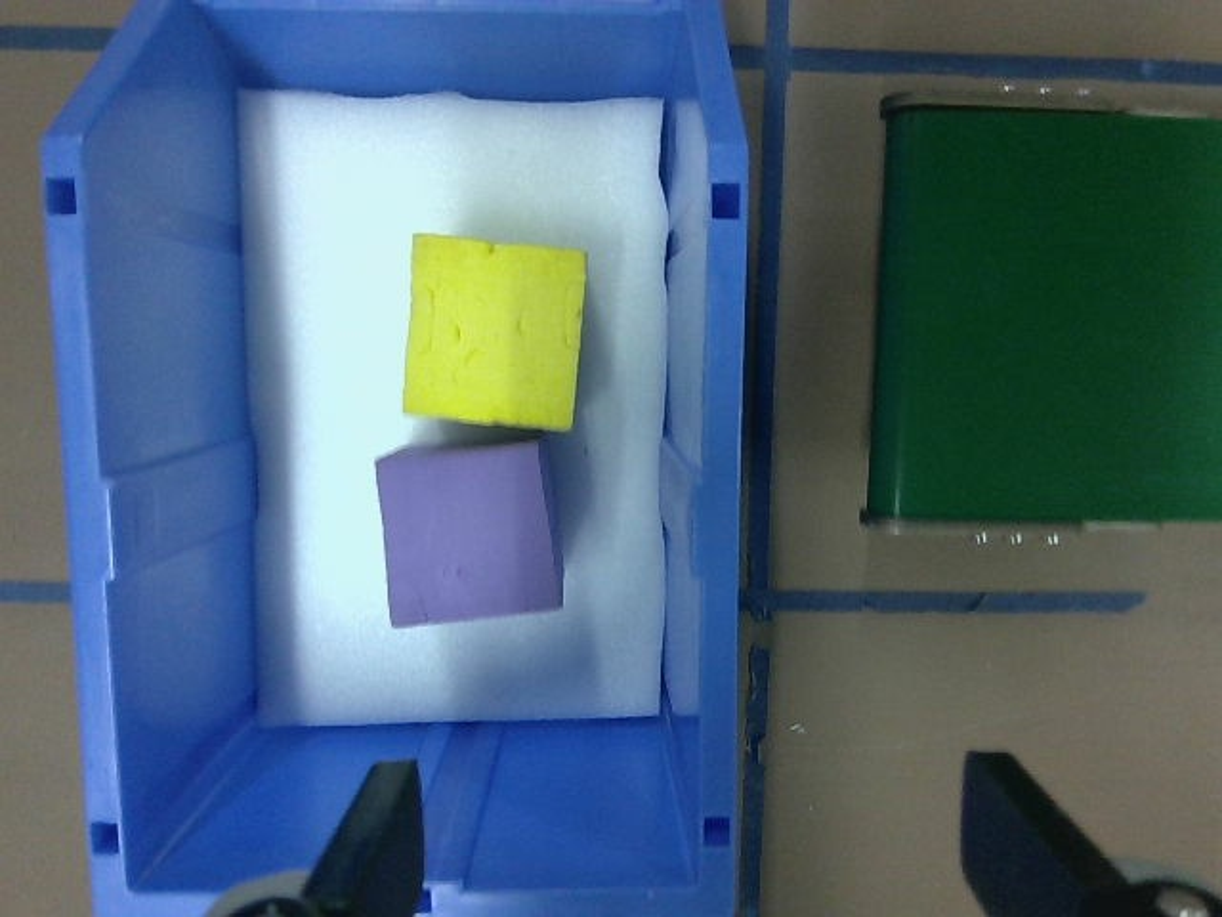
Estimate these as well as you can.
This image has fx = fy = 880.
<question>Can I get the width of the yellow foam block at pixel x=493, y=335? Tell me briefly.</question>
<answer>Around 58 mm, I'd say.</answer>
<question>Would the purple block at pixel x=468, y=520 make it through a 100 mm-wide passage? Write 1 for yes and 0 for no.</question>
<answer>1</answer>
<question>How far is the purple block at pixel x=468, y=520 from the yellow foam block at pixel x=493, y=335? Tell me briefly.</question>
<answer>I get 65 mm.</answer>
